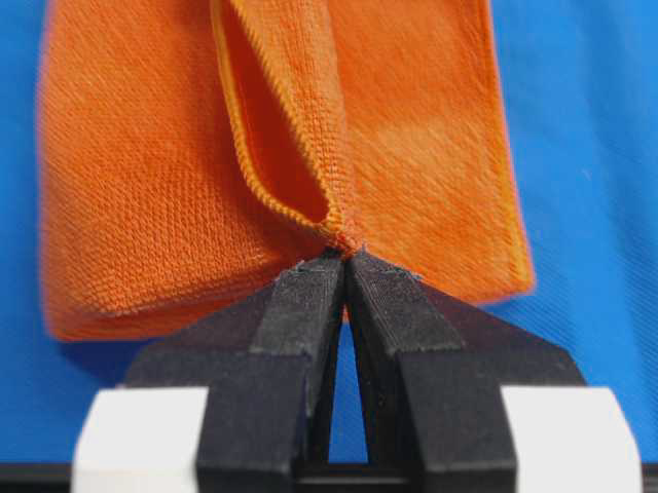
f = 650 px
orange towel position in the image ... column 155, row 186
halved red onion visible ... no
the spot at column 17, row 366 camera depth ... 201 mm
